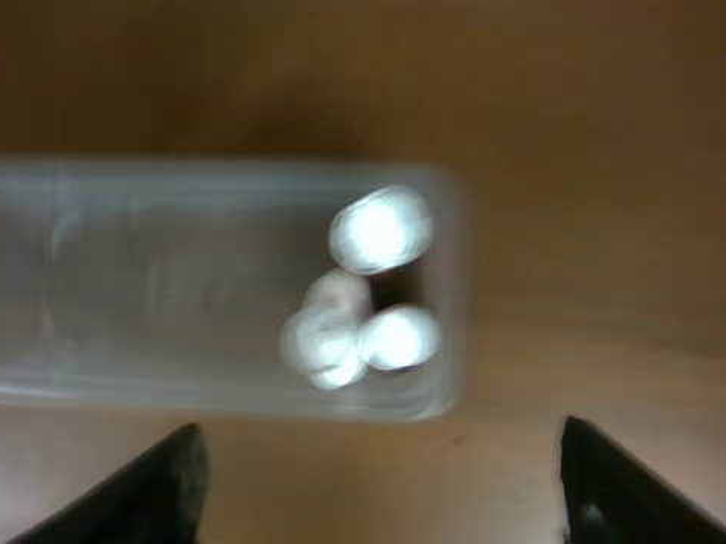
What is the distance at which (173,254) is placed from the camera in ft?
1.188

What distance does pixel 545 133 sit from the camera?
1.125ft

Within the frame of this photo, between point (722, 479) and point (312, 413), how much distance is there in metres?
0.282

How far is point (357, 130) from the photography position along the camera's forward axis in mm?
354

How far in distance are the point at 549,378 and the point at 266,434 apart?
20.3cm

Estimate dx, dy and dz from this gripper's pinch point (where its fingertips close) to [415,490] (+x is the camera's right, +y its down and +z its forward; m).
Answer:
(0.037, 0.119, 0.248)

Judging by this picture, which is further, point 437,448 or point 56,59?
point 56,59

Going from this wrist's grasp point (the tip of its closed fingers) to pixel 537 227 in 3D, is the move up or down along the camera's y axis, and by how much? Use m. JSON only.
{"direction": "up", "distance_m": 0.066}

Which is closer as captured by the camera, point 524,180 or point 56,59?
point 524,180

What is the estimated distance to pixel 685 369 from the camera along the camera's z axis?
0.330 meters

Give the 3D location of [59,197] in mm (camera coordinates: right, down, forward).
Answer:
(-231, -57, 372)

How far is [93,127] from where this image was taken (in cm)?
37.1

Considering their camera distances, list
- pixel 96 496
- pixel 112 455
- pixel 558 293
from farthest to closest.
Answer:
pixel 112 455
pixel 558 293
pixel 96 496

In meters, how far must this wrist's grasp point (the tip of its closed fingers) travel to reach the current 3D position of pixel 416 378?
0.257

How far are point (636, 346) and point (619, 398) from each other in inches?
1.46

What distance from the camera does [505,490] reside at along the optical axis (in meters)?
0.338

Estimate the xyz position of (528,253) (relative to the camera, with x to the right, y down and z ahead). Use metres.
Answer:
(0.116, -0.013, 0.341)

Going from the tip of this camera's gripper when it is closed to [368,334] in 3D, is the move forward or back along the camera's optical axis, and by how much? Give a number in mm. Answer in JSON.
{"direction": "forward", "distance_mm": 141}

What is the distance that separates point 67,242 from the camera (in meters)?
0.370

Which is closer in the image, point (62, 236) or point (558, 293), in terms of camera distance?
point (558, 293)

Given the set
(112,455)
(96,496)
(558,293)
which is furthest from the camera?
(112,455)

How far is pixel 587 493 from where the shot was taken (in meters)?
0.085

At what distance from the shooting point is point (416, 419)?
345 mm

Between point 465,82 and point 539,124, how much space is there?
6.0 cm

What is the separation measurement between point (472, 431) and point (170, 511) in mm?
291

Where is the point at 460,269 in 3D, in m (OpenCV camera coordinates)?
(0.069, -0.002, 0.345)

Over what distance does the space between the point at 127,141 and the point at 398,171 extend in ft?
0.674
